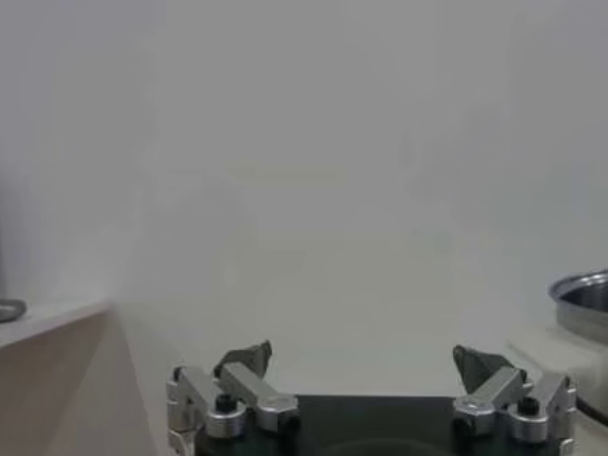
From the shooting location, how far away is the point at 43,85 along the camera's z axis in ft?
2.478

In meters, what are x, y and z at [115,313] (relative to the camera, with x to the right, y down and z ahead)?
(-0.297, 0.135, 0.751)

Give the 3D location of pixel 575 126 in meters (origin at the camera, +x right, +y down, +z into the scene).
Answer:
(0.386, -0.145, 0.620)

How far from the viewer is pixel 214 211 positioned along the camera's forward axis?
0.718 meters

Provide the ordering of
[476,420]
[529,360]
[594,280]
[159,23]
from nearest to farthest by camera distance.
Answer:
[476,420] < [529,360] < [594,280] < [159,23]

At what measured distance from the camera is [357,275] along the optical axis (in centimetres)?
68.5

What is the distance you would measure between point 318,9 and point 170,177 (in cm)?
33.6

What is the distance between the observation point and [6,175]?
2.525 ft

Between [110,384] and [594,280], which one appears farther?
[110,384]

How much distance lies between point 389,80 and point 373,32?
0.240 ft

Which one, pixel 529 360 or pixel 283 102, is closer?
pixel 529 360

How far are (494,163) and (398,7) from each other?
10.46 inches

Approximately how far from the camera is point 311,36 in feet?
2.244

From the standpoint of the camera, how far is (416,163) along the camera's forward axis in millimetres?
663

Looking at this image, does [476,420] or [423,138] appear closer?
[476,420]

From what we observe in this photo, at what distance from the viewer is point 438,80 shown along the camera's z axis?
0.653 meters

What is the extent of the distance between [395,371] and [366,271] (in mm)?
159

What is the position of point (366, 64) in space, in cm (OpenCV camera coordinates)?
(9.2, -23.8, 67.1)

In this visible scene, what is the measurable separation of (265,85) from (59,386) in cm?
58.3

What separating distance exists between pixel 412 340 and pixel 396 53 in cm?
42.4

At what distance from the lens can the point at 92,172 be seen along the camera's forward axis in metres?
0.748

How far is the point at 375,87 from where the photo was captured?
0.670m

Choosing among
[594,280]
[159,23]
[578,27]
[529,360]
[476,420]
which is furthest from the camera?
[159,23]
